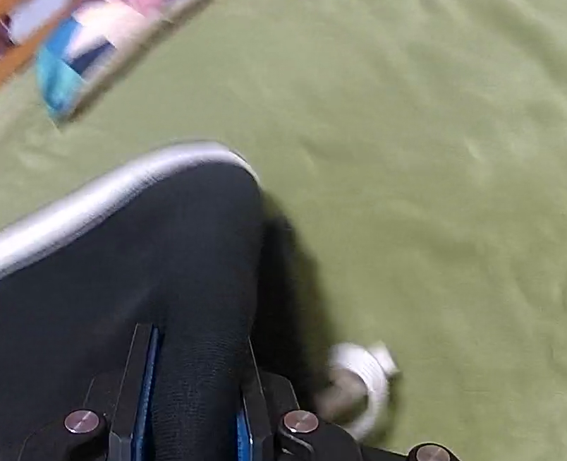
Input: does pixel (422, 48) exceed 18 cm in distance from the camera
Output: yes
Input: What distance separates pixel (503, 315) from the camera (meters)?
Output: approximately 0.176 m
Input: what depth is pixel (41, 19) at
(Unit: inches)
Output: approximately 62.9 in
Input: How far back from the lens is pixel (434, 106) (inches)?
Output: approximately 10.9 in
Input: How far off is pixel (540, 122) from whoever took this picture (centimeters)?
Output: approximately 22.7 cm
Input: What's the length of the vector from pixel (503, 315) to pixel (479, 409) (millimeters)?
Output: approximately 43 mm
